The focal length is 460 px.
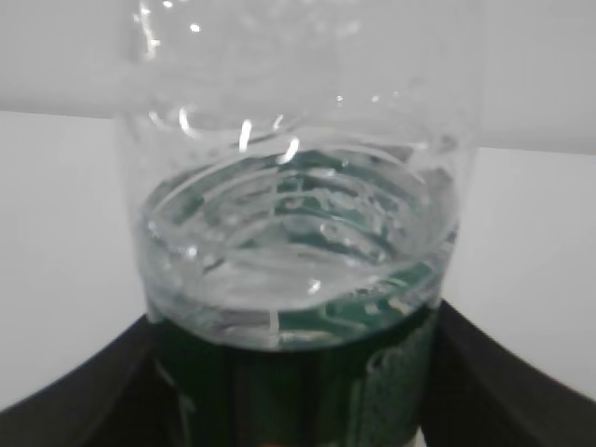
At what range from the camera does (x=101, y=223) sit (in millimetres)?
256

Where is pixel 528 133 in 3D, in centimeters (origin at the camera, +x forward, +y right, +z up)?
(31.6, 15.7, 5.0)

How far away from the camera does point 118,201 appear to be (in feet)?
0.90

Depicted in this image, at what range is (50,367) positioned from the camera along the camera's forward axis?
172 mm

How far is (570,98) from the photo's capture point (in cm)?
29.5

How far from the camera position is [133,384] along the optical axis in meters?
0.08

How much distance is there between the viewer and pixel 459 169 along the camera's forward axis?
279mm

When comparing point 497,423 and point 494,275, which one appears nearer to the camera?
point 497,423

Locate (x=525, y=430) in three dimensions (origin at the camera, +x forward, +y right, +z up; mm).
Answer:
(62, 31, -30)

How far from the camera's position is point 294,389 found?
0.224 ft

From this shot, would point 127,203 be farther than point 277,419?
Yes

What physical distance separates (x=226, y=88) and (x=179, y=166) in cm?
10.0

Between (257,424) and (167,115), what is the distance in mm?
363

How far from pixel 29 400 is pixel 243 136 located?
0.947 feet

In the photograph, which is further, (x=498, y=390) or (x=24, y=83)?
(x=24, y=83)

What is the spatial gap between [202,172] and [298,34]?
12.8 cm

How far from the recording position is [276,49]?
347mm
